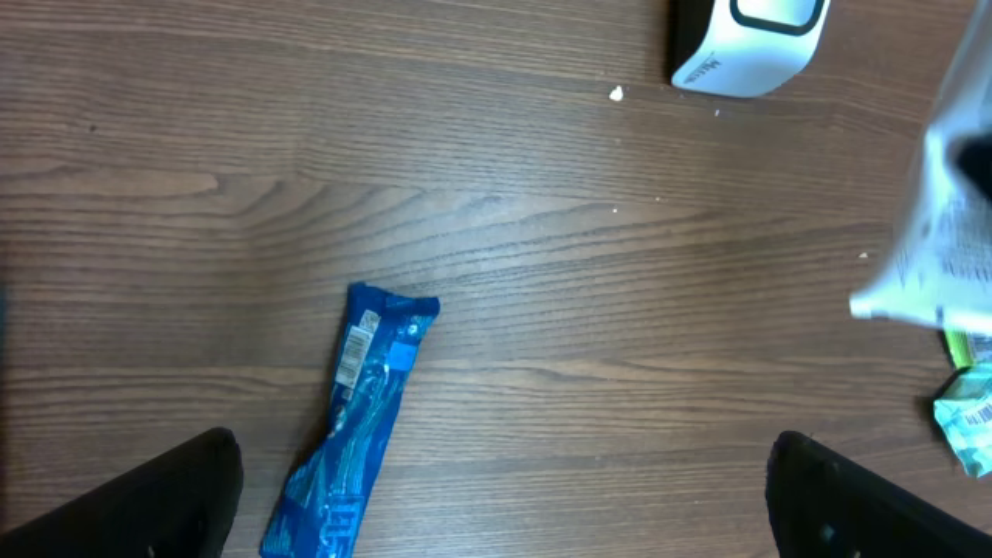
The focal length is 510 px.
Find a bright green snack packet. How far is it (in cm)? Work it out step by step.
Position in the image: (963, 408)
Edges: (962, 374), (962, 462)
Size in the image = 462 - 374 = 88 px
Real size ≈ 7.8 cm
Distance from the camera = focal length × real size / size in the image = 510 × 7.8 / 88 = 45.2 cm
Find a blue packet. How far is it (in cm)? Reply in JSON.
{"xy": [315, 521], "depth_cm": 30.9}
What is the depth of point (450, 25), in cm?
35.6
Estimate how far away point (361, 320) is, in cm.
31.7
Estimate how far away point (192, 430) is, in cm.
31.9
